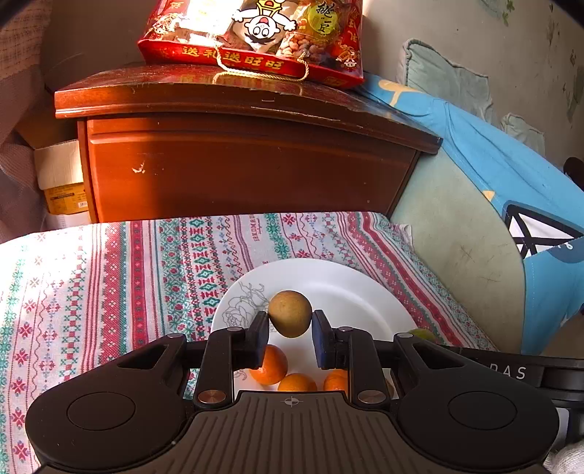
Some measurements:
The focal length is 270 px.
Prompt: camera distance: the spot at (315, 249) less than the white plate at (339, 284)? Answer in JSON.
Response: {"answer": false}

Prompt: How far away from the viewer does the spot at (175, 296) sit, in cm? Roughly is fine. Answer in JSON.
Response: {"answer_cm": 23}

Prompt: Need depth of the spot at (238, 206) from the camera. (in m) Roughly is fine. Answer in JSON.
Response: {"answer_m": 0.33}

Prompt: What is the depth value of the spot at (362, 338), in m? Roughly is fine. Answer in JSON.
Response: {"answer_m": 0.10}

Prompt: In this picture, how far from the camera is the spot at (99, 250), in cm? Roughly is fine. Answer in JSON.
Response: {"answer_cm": 24}

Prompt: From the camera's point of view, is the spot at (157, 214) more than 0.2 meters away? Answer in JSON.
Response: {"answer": true}

